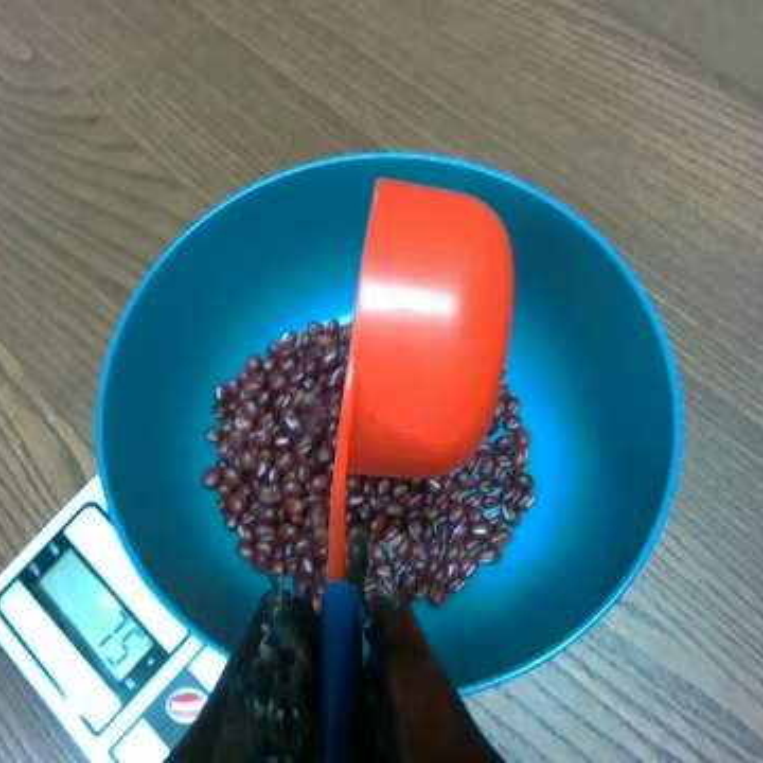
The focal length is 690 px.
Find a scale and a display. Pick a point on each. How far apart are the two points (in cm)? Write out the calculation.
Scale: pixel (115, 664), depth ≈ 25.5 cm
Display: pixel (100, 622), depth ≈ 26.1 cm
Gap in the image plane ≈ 1.6 cm
Depth gap = 26.1 − 25.5 = 0.6 cm
Total distance = √(gap in the image plane² + depth gap²) = √(1.6² + 0.6²) = 1.7 cm
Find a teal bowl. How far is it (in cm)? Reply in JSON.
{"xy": [251, 276], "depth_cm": 25.3}
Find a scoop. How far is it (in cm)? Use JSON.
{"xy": [435, 278], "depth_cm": 13.6}
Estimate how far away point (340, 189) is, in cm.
23.8
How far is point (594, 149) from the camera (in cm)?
35.9
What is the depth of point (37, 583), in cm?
26.8
